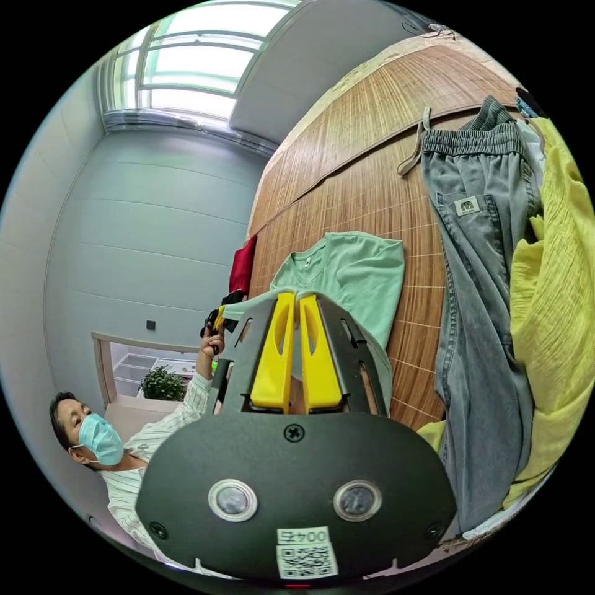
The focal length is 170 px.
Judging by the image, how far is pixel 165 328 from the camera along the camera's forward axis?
69.21 inches

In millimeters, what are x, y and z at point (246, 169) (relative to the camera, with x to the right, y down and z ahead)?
(-812, -2018, 2143)

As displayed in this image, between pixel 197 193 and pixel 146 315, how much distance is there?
1.714 metres

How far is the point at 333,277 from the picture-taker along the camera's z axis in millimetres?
471

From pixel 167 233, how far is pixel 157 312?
3.213ft

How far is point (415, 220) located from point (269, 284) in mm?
712

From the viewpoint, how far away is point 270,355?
0.247 feet

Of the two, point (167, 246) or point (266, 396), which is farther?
point (167, 246)

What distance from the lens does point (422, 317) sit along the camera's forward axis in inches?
10.30

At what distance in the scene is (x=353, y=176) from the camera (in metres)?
0.444

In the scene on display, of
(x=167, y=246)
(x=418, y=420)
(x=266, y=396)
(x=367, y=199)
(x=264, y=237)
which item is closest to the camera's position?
(x=266, y=396)

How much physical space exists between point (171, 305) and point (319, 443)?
2.364 m

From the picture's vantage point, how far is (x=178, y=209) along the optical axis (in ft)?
5.691

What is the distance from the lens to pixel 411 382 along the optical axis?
0.831ft

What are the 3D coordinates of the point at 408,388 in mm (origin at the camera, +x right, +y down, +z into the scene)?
(200, 162, 255)

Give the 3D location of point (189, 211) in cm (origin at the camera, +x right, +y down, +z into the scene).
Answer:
(-144.0, -117.3, 181.9)

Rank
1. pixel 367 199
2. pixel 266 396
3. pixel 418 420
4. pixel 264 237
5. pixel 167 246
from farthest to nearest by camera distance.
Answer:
pixel 167 246
pixel 264 237
pixel 367 199
pixel 418 420
pixel 266 396

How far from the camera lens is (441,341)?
21.3cm

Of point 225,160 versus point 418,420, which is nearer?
point 418,420

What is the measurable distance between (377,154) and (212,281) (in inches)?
85.75

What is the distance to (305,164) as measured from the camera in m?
0.733

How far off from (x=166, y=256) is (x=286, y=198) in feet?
5.874

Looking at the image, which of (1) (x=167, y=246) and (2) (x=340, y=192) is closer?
(2) (x=340, y=192)
